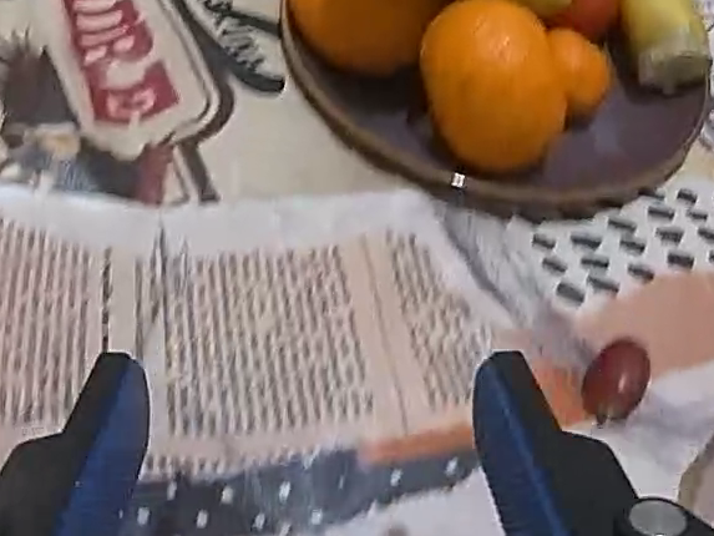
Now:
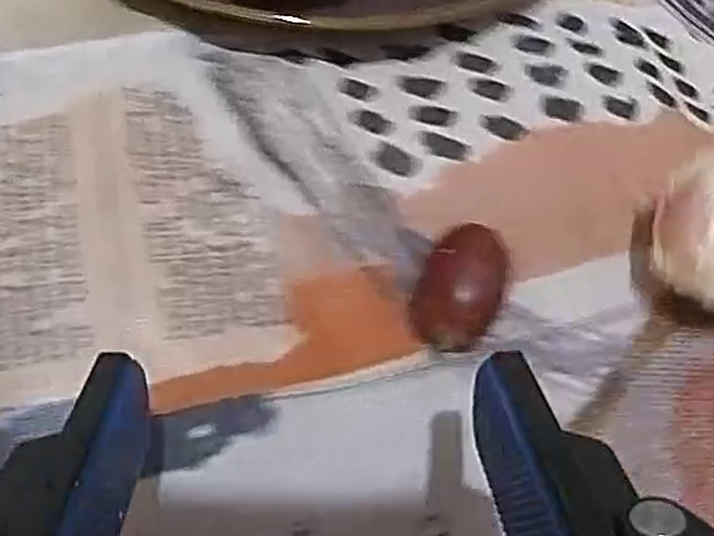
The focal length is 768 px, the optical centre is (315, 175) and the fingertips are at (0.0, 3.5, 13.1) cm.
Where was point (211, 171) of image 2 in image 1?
[449, 294]
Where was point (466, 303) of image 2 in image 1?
[622, 391]
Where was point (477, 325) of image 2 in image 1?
[628, 406]
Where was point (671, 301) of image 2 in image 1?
out of view
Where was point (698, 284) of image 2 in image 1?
out of view
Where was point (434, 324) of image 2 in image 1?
[598, 404]
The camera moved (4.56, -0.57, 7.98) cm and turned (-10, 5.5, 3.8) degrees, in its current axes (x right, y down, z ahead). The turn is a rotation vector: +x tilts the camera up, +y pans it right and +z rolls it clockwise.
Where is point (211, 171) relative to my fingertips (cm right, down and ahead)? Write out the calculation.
In image 1: (449, 294)
Lens distortion: small
Corrected for the turn = (449, 294) rotated by (10, -5.5, -3.8) degrees = (376, 152)
Shift in x = 376 - 211 = 165 px
Pixels from centre = 376 - 315 = 61 px
Depth = (focal length * move right - pixels from centre * move ahead) / shift = (768 * 4.56 - 61 * 7.98) / 165 = (3502.08 - 486.78) / 165 = 3015.3 / 165 = 18.3 cm
Right of the camera = (x - centre x) * depth / focal length = (211 - 315) * 18.3 / 768 = -2.5 cm
Down from the camera = (y - centre y) * depth / focal length = (171 - 175) * 18.3 / 768 = -0.1 cm
Offset = (right, down, depth) - fingertips = (-2.5, -0.1, 18.3) - (0.0, 3.5, 13.1) = (-2.5, -3.6, 5.2) cm
If I closed now, would that point be between the fingertips? no
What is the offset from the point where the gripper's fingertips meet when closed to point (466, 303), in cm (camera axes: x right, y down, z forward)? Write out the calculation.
In image 1: (622, 391)
Lens distortion: too large to triangulate
Depth by eye ≈ 15.8 cm
Right of the camera = (x - centre x) * depth / focal length = (466 - 315) * 15.8 / 768 = 3.1 cm
Down from the camera = (y - centre y) * depth / focal length = (303 - 175) * 15.8 / 768 = 2.6 cm
Offset = (right, down, depth) - fingertips = (3.1, 2.6, 15.8) - (0.0, 3.5, 13.1) = (3.1, -0.9, 2.7) cm
If I closed now, would that point be between the fingertips? no
